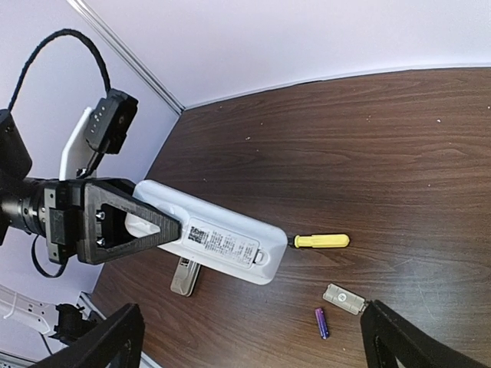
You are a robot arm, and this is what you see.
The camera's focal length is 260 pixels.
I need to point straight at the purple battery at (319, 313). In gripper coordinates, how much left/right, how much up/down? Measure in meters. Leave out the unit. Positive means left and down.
-0.093, 0.201
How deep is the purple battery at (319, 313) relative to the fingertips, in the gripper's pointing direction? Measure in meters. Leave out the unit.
0.153
